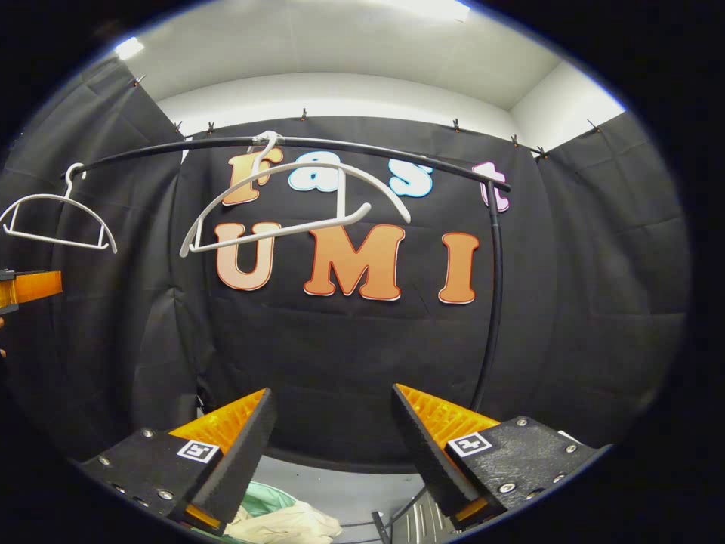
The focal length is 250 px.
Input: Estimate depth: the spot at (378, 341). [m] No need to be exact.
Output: 0.95 m
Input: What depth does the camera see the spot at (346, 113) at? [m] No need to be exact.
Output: 1.19 m
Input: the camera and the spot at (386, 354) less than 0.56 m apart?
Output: no
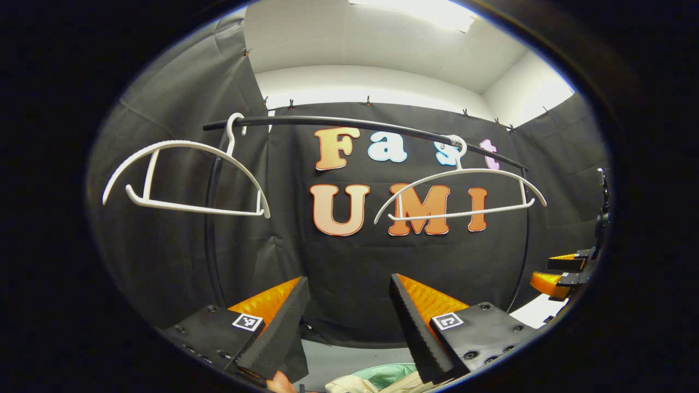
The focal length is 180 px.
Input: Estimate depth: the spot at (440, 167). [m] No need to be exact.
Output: 0.92 m
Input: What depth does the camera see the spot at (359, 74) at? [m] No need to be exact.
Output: 1.74 m
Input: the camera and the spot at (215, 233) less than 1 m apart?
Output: yes
